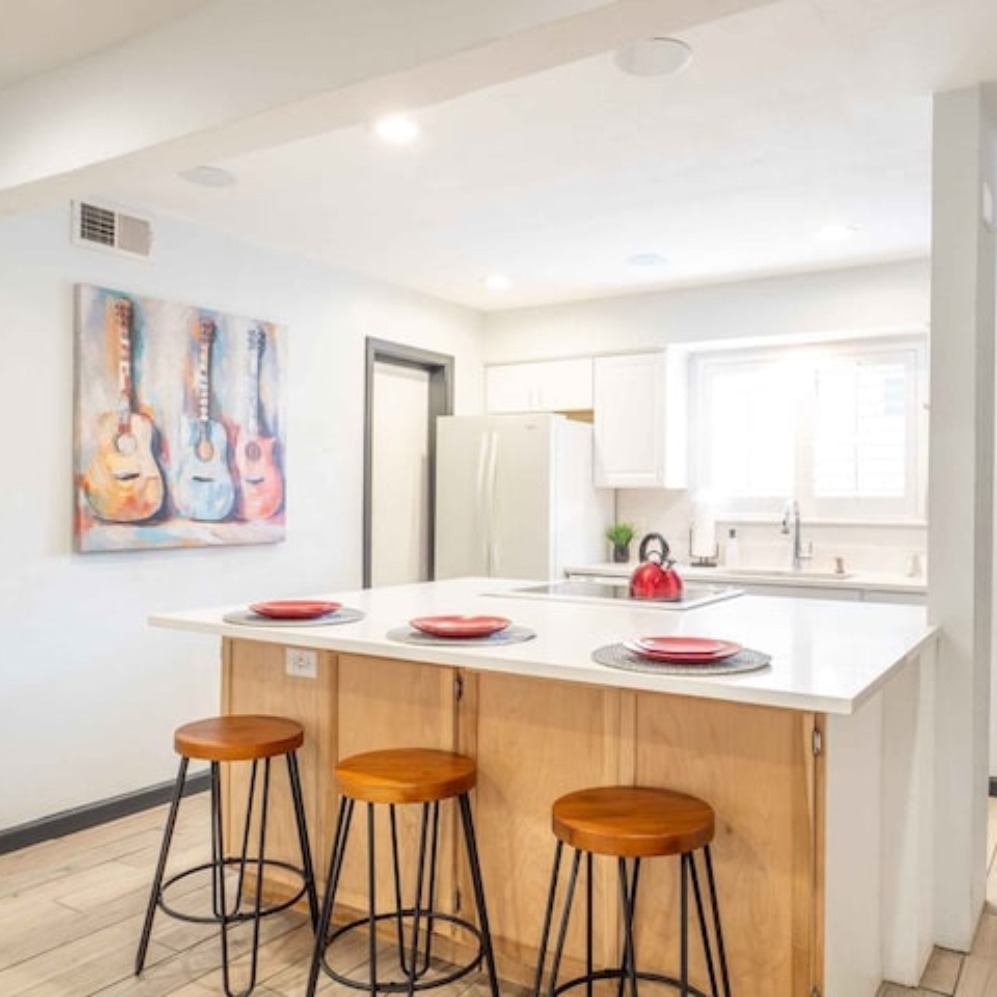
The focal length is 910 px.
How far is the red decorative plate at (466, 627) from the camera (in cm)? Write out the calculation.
Edge pixels: (411, 627), (510, 626)
Real size ≈ 26.0 cm
Apparent size = √((510 - 411)² + (627 - 626)²) = 99 px
Distance = focal length · real size / apparent size = 910 · 26.0 / 99 = 239.0 cm
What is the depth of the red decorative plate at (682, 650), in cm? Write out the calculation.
Edge pixels: (624, 644), (741, 648)
Real size ≈ 26.4 cm
Apparent size = √((741 - 624)² + (648 - 644)²) = 117 px
Distance = focal length · real size / apparent size = 910 · 26.4 / 117 = 205.3 cm
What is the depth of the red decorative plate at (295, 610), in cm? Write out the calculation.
Edge pixels: (249, 609), (339, 609)
Real size ≈ 26.9 cm
Apparent size = 339 - 249 = 90 px
Distance = focal length · real size / apparent size = 910 · 26.9 / 90 = 272.0 cm
